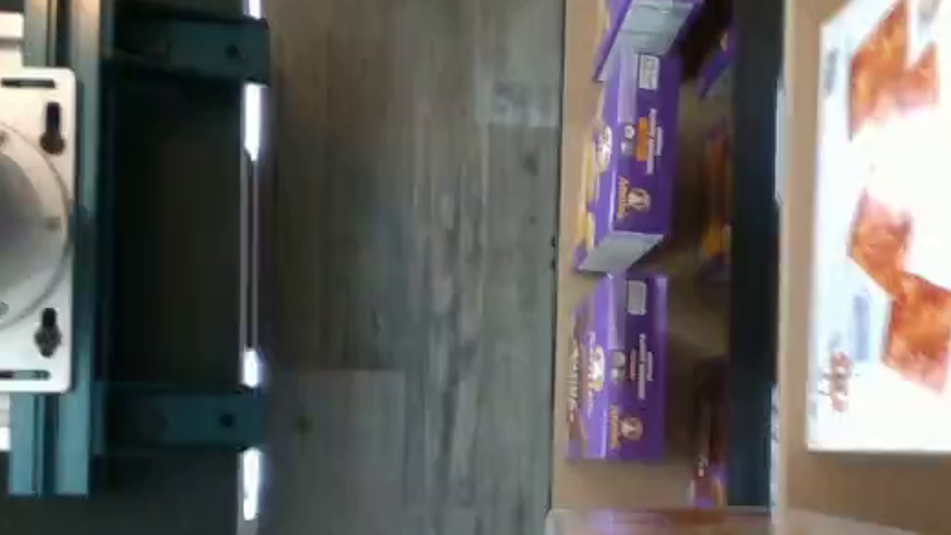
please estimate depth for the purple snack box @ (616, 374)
~32.1 in.
